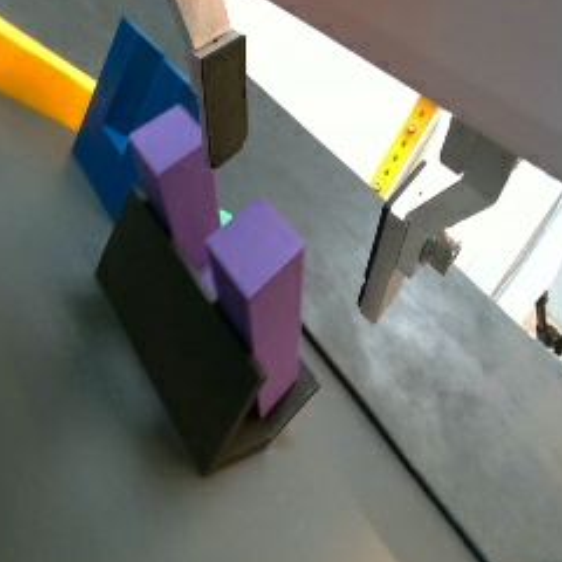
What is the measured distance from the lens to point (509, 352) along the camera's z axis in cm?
40.3

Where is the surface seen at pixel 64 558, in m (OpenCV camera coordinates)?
(-0.067, 0.064, 0.109)

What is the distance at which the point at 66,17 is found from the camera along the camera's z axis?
415 millimetres

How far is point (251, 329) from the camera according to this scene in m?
0.155

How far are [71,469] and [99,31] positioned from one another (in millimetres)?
457

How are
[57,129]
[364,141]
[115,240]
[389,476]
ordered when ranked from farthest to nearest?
[364,141] > [57,129] > [389,476] > [115,240]

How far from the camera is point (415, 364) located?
15.39 inches

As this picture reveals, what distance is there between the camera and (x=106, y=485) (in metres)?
0.134

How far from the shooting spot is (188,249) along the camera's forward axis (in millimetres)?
211

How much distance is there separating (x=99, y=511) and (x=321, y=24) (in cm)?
13.4

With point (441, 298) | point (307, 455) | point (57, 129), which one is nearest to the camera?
point (307, 455)

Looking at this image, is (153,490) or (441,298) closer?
(153,490)

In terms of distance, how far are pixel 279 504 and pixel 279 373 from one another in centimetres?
5.2

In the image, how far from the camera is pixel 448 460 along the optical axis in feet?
1.134

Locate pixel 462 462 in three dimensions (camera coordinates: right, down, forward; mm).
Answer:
(170, 128, 345)

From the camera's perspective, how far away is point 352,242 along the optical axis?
46.7 centimetres

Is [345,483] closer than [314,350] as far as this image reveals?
Yes

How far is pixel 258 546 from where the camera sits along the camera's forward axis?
0.536 feet

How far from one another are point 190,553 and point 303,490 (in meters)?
0.090

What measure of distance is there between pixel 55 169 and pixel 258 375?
8.87 inches

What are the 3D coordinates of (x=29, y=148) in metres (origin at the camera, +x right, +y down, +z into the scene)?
(-0.194, -0.077, 0.275)

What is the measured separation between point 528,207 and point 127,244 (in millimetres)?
494

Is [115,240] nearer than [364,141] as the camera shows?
Yes
